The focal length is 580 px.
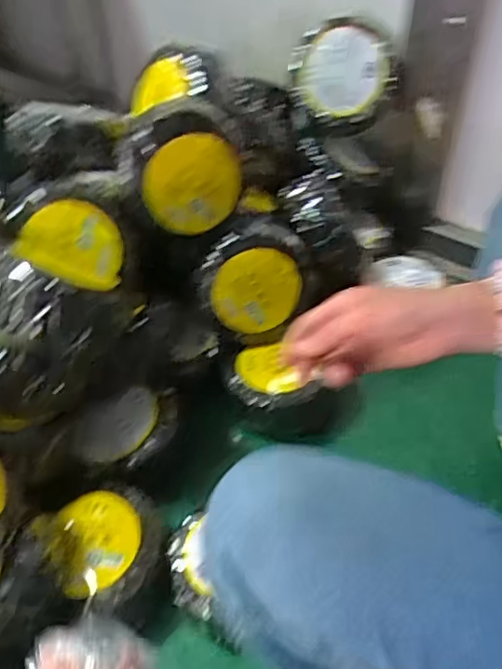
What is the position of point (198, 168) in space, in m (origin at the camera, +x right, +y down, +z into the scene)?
(-0.078, -0.247, 0.903)

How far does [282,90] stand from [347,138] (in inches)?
6.20

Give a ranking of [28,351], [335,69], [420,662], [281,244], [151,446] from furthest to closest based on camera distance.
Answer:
[335,69] → [281,244] → [151,446] → [28,351] → [420,662]

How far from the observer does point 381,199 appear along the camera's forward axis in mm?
1347

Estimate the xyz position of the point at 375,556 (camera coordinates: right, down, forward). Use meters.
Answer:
(0.080, 0.142, 0.360)

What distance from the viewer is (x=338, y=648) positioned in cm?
35.7

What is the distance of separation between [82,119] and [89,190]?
0.164m

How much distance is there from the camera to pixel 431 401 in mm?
1015

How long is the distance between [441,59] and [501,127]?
0.276 meters

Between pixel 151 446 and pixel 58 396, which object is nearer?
pixel 58 396

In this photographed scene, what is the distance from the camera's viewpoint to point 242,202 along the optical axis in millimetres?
1029

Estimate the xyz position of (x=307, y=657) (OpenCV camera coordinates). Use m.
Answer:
(0.037, 0.212, 0.366)

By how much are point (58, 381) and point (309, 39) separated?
0.808m

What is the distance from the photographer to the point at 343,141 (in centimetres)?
120.5

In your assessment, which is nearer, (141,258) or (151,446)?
(151,446)

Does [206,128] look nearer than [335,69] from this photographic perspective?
Yes

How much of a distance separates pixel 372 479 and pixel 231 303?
60.0 centimetres

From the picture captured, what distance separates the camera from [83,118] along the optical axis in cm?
104.0

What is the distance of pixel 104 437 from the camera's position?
2.888 feet

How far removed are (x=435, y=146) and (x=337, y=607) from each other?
1.162 m

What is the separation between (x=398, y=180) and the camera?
4.369 feet

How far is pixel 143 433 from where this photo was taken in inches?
35.71

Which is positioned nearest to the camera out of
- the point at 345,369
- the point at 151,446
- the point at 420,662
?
the point at 420,662
